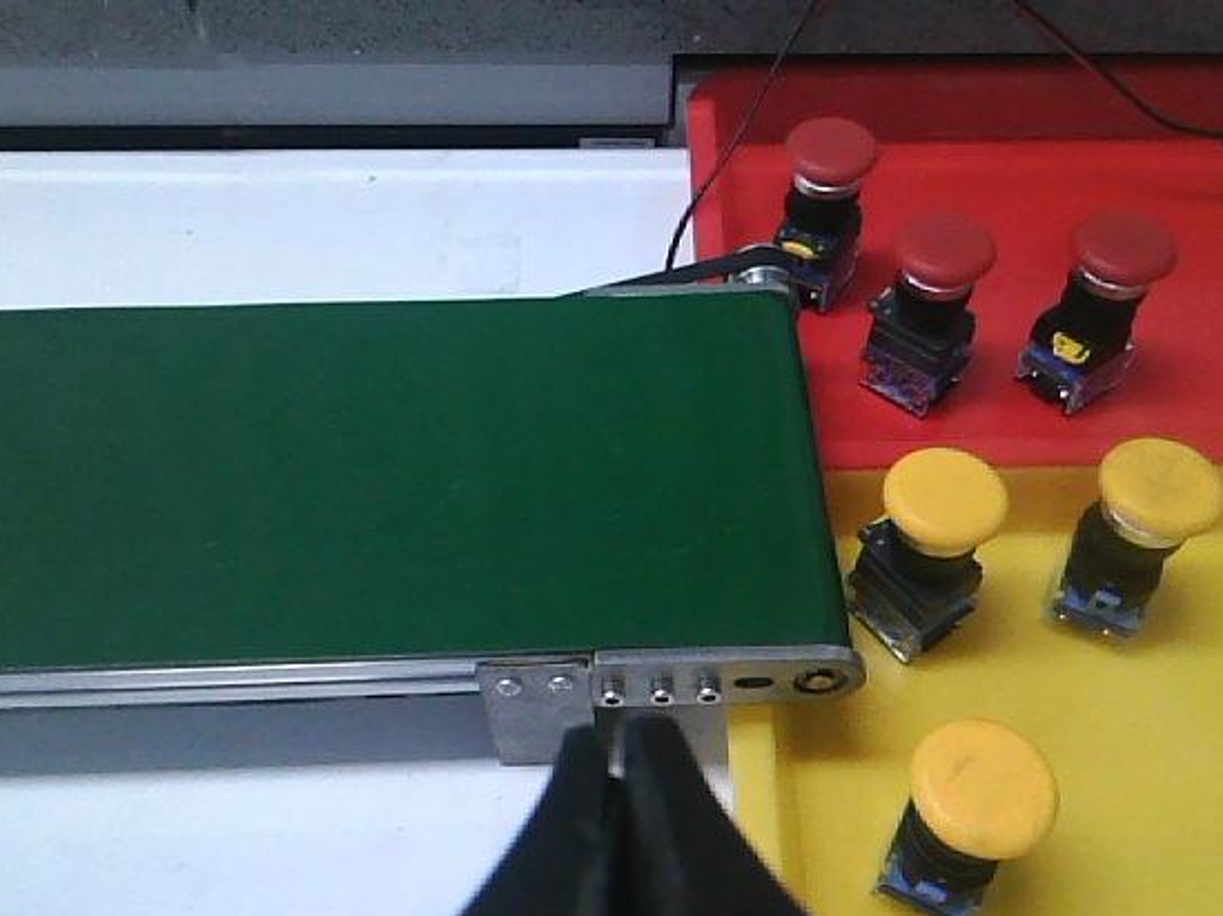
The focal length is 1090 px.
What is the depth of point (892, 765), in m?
0.368
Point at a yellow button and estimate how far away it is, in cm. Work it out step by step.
Position in the image: (985, 785)
Edge pixels: (937, 835), (1030, 742)
Span in pixels = sqrt((1030 - 937)^2 + (835 - 742)^2) = 132 px
Physical span ≈ 3.6 cm
Distance = focal length * physical span / span in pixels = 1090 * 3.6 / 132 = 29.7 cm
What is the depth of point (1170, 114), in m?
0.554
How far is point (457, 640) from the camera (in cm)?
32.1
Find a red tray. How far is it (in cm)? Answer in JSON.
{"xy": [1023, 145], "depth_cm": 56.5}
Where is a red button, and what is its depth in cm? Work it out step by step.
Position in the image: (1123, 246)
Edge pixels: (1072, 248), (1177, 248)
Span in pixels = 1177 - 1072 = 105 px
Physical span ≈ 3.7 cm
Distance = focal length * physical span / span in pixels = 1090 * 3.7 / 105 = 38.4 cm
